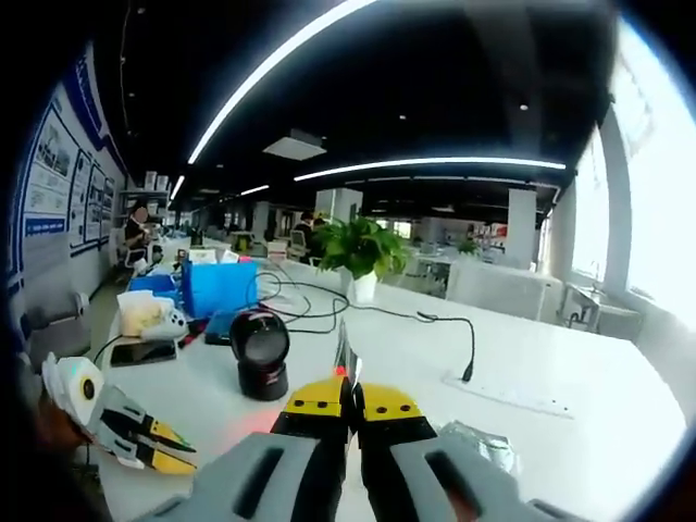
What depth does the camera see pixel (421, 313) at?
about 0.765 metres

Is pixel (555, 283) at less than 1 metre from the camera? (yes/no)
no

Looking at this photo, what's the depth of pixel (219, 409)?
about 0.241 metres

how far away is pixel (450, 332) from the camera in this shot
about 0.618 metres

If you stretched a string from pixel (524, 244) straight to pixel (555, 283), how long would it be?
about 2.441 metres

Calculate the distance from pixel (487, 412) to pixel (219, 409).
about 0.414 metres

